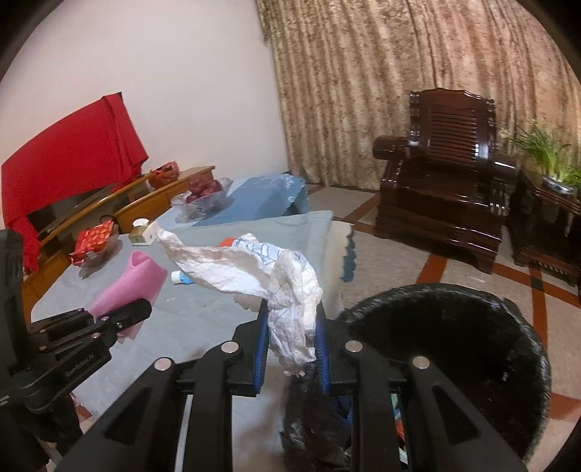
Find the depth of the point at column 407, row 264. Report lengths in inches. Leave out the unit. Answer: 43.8
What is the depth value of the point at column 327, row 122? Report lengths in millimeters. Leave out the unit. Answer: 2062
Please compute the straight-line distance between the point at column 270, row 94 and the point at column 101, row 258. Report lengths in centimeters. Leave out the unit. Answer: 245.8
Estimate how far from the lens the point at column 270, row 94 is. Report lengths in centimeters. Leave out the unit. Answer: 217.9
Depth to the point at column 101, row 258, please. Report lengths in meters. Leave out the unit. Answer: 0.629
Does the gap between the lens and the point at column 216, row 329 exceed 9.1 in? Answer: yes
